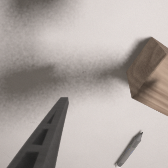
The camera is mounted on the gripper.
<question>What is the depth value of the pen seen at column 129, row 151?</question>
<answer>Approx. 22.5 cm</answer>
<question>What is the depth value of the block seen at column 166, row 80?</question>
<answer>Approx. 11.8 cm</answer>
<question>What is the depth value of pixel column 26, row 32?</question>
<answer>Approx. 16.0 cm</answer>
